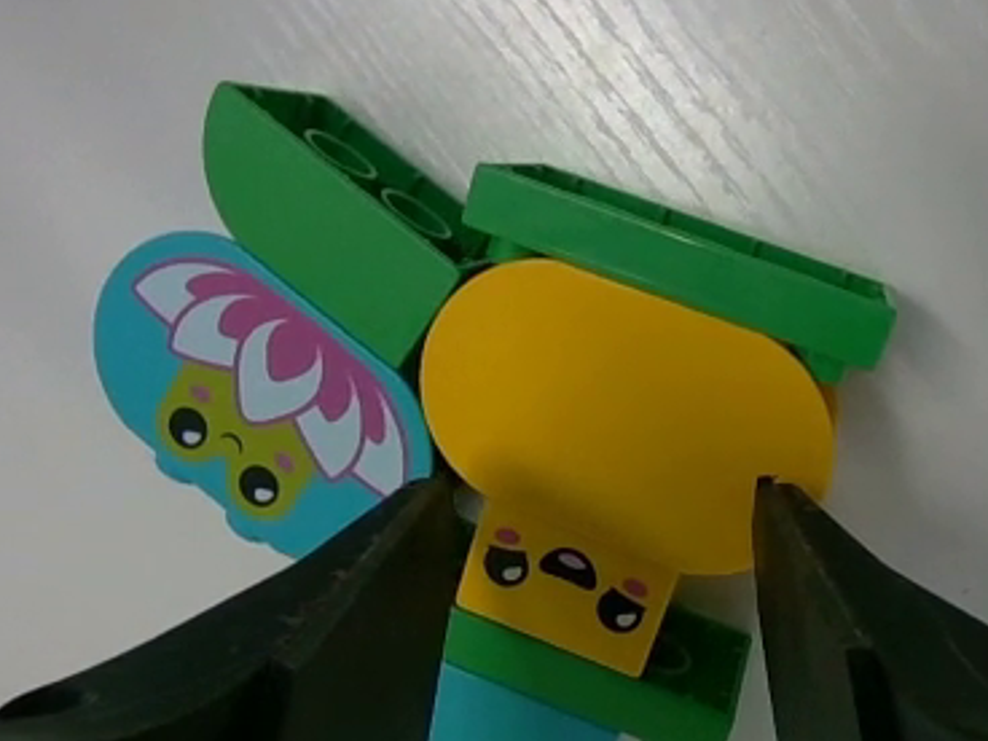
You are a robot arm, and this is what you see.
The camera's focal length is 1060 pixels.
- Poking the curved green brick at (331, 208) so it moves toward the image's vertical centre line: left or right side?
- left
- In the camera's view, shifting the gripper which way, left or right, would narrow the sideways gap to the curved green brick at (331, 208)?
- left
